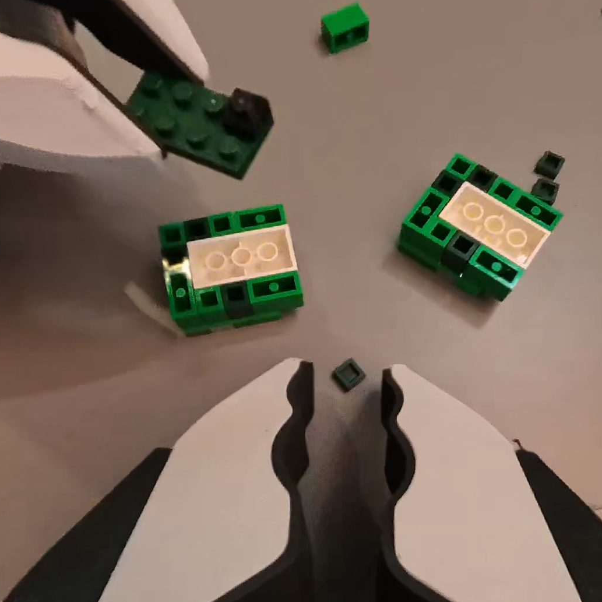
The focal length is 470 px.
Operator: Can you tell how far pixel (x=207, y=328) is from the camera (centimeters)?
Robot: Estimated at 15.8 cm.
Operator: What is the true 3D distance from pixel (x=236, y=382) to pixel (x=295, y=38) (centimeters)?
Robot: The distance is about 14.2 cm.
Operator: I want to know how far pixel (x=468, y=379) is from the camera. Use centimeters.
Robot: 14.6 cm from the camera.
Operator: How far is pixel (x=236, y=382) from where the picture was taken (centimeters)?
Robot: Depth: 15.3 cm.
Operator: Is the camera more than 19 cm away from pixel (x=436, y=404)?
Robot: no
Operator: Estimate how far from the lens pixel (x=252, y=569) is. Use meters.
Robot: Estimated at 0.063 m.
